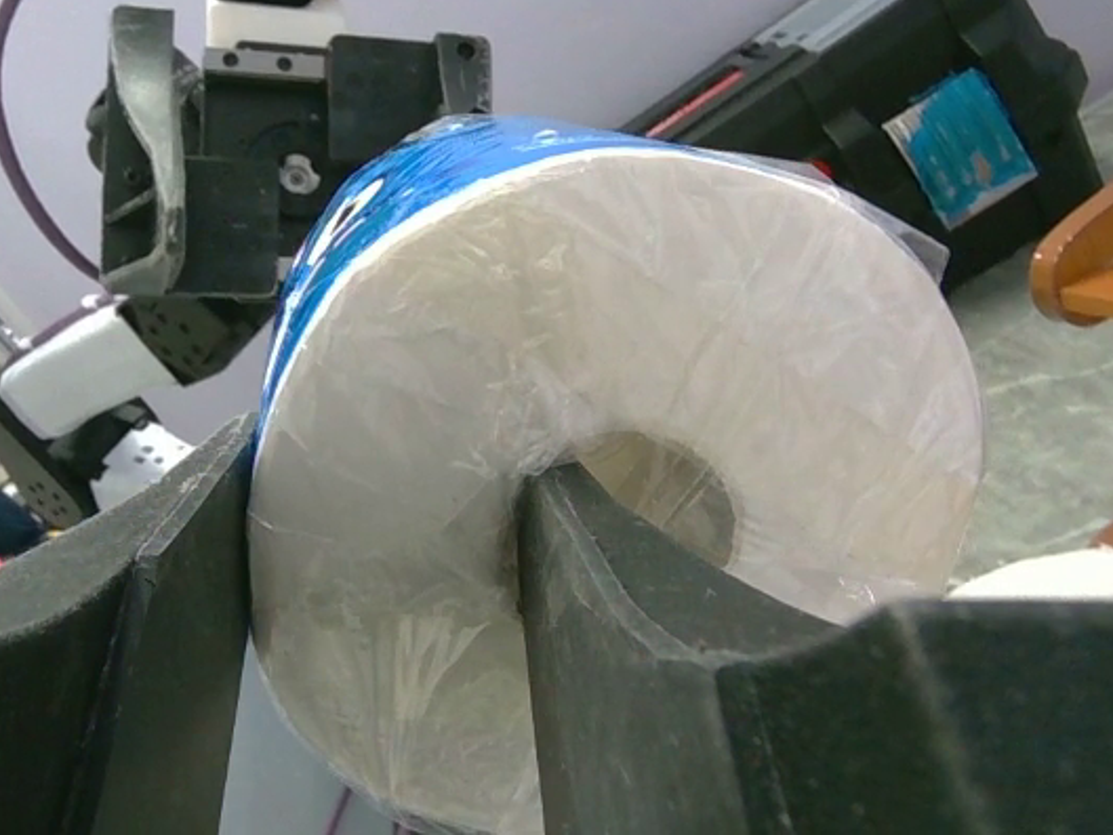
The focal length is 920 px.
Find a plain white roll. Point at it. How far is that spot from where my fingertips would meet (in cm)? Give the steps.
Where the fingertips would meet: pixel (391, 441), depth ≈ 14.9 cm
Plain white roll: pixel (611, 299), depth ≈ 11.8 cm
Ahead = object depth - fingertip depth = 11.8 - 14.9 = -3.1 cm
Right of the fingertips ≈ 2.9 cm
Down from the fingertips ≈ -2.2 cm
Total distance = √(ahead² + right² + down²) = √((-3.1)² + 2.9² + (-2.2)²) = 4.8 cm
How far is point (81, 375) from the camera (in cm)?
57.4
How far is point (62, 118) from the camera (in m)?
0.810
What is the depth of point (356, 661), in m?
0.128
